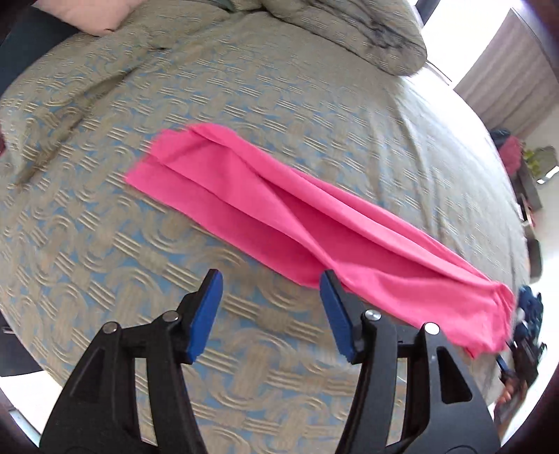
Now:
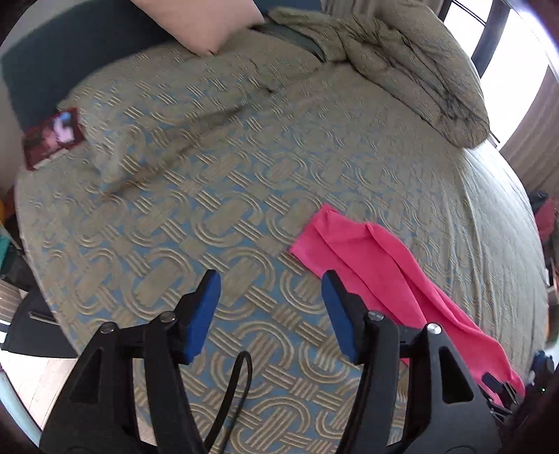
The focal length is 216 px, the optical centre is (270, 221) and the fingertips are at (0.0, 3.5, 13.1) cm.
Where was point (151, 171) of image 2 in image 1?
[47, 152]
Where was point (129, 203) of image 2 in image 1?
[34, 186]
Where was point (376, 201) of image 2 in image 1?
[268, 124]
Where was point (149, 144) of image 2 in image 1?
[42, 129]
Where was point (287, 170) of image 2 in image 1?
[164, 114]
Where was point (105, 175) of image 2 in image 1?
[16, 169]
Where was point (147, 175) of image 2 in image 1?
[45, 157]
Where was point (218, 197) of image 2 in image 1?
[96, 158]
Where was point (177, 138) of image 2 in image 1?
[66, 116]
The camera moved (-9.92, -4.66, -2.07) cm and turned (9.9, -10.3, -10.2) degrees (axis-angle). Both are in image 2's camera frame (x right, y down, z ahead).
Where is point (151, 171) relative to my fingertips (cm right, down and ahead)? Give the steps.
Match in image 1: (47, 152)
Lens distortion: too large to triangulate
Depth by eye ≈ 26.2 cm
Right of the camera ≈ -16.5 cm
Down from the camera ≈ -7.0 cm
Offset = (right, down, depth) − fingertips = (-16.5, -7.0, 26.2) − (0.0, 3.5, 13.1) = (-16.5, -10.5, 13.1) cm
Would closing now pinch that exact spot? no
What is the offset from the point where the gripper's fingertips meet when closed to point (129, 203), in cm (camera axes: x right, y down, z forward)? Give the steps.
Match in image 1: (34, 186)
Lens distortion: too large to triangulate
Depth by eye ≈ 24.2 cm
Right of the camera ≈ -18.7 cm
Down from the camera ≈ -2.5 cm
Offset = (right, down, depth) − fingertips = (-18.7, -2.5, 24.2) − (0.0, 3.5, 13.1) = (-18.7, -6.0, 11.1) cm
Would closing now pinch that exact spot? no
